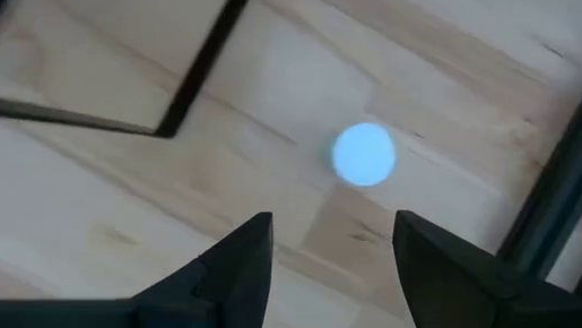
The range from the camera to the spot at (357, 219) is 21.5cm.
The estimated depth of the spot at (480, 11) from the camera is 21.2cm.
Seen from the camera, the spot at (83, 213) lies at a depth of 21.4cm.
By my estimate, the spot at (405, 84) is 21.3cm from the camera.
Between the spot at (19, 178) and the spot at (60, 16), the distance is 9.6cm.
The estimated depth of the spot at (19, 178) from the camera is 21.3cm.
